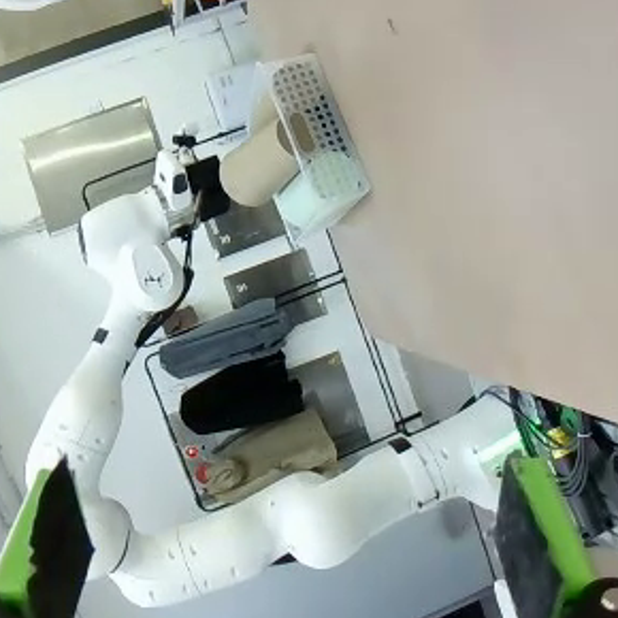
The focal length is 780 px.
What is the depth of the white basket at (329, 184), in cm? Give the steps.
Physical size ≈ 21.0 cm
Edge pixels: (271, 64), (334, 222)
Size in pixels = √((334 - 271)² + (222 - 64)²) = 170 px
Distance from the camera = focal length · physical size / size in pixels = 780 · 21.0 / 170 = 96.4 cm
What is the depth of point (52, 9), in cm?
428.0
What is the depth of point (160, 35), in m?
4.313
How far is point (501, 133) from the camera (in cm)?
56.1
